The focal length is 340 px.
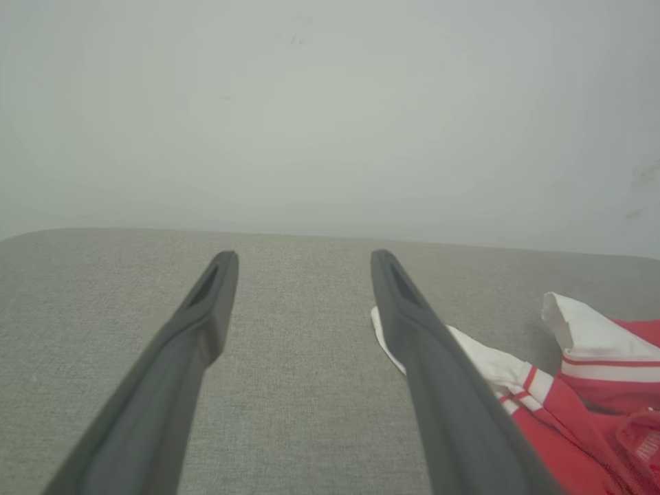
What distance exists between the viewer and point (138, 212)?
23.53 inches

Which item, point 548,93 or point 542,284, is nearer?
point 542,284

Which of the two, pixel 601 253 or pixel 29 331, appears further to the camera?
pixel 601 253

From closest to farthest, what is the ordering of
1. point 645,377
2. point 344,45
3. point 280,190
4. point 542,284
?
1. point 645,377
2. point 542,284
3. point 344,45
4. point 280,190

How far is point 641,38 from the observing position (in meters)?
0.550

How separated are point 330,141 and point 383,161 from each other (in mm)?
104

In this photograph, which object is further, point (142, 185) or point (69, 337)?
point (142, 185)

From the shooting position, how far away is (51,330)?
0.265 metres

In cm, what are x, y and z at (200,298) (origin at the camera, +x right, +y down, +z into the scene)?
(-3.2, 1.3, 8.3)

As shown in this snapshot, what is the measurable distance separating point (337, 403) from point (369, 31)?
517 mm

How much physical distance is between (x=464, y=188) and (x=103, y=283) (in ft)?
1.959

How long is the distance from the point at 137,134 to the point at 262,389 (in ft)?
1.616

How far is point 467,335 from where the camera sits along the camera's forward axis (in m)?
0.318

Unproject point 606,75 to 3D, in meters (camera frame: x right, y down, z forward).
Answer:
(0.483, -0.301, 0.574)

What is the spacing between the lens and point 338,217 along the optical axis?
2.114ft

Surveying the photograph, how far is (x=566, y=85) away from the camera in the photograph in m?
0.575

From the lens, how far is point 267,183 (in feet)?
1.958

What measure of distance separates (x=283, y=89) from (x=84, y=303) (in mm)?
411

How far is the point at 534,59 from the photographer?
21.59 inches

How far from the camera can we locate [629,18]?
0.533 metres

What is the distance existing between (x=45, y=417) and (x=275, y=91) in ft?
1.621

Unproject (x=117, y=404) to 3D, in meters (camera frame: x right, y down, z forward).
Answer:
(-0.038, 0.028, 0.058)

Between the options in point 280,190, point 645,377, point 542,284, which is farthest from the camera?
point 280,190
